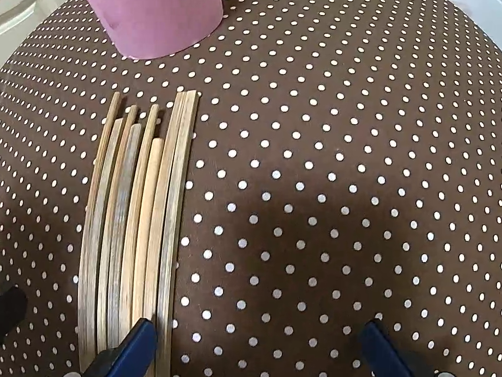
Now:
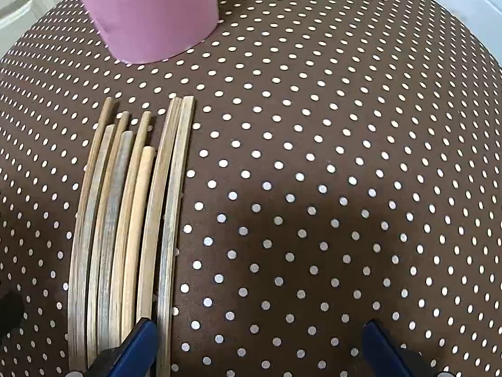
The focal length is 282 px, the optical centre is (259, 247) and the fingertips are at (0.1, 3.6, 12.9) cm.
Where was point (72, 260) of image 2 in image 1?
[82, 253]
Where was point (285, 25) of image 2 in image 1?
[289, 18]
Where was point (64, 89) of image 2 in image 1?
[72, 86]
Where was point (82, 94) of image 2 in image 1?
[89, 91]
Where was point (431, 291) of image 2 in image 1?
[434, 299]
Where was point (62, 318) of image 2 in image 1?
[72, 311]
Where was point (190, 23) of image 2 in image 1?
[195, 18]
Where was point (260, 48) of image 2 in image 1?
[266, 41]
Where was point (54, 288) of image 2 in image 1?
[64, 281]
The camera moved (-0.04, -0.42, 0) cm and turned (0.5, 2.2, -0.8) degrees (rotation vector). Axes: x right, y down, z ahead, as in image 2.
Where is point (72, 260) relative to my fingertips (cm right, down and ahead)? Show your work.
In image 1: (82, 253)
Lens distortion: too large to triangulate
Estimated depth ≈ 11.8 cm
Right of the camera ≈ -9.3 cm
Down from the camera ≈ 0.7 cm
Offset = (right, down, depth) − fingertips = (-9.3, 0.7, 11.8) − (0.1, 3.6, 12.9) = (-9.4, -2.9, -1.1) cm
Is that point where the fingertips would close? no
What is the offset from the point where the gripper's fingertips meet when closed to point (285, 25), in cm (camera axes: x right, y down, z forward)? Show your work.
In image 1: (289, 18)
Lens distortion: too large to triangulate
Estimated depth ≈ 14.3 cm
Right of the camera ≈ 1.7 cm
Down from the camera ≈ -14.6 cm
Offset = (right, down, depth) − fingertips = (1.7, -14.6, 14.3) − (0.1, 3.6, 12.9) = (1.6, -18.2, 1.4) cm
Is that point where the fingertips would close? no
